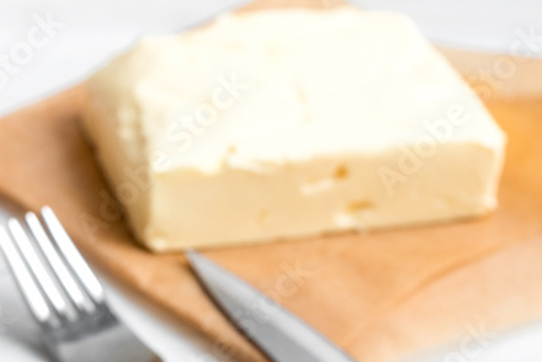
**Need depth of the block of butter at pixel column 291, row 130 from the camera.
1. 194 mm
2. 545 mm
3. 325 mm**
2. 545 mm

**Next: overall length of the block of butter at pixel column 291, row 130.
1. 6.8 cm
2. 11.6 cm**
2. 11.6 cm

